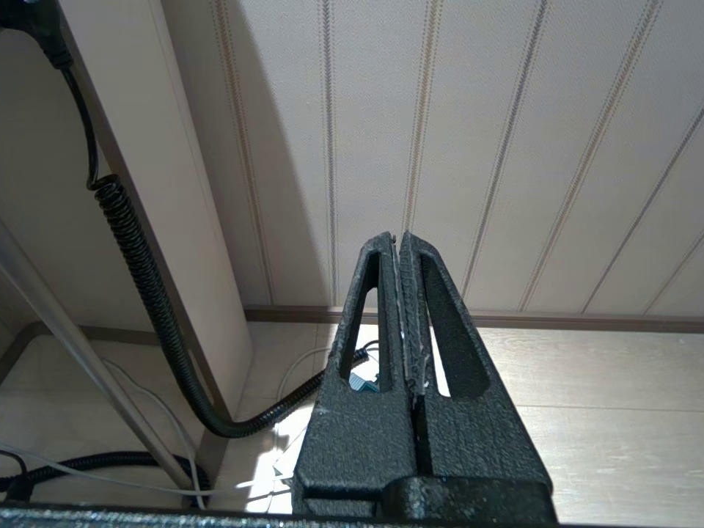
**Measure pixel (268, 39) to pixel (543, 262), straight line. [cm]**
I get 54.6 cm.

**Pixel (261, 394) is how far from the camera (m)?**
0.897 m, roughly.

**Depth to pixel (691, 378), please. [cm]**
Pixel (691, 378) sits about 86.1 cm away.

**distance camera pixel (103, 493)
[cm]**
I'd estimate 77.9 cm.

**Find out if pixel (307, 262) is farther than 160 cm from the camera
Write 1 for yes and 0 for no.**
0

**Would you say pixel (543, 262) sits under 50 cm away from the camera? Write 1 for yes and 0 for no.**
0

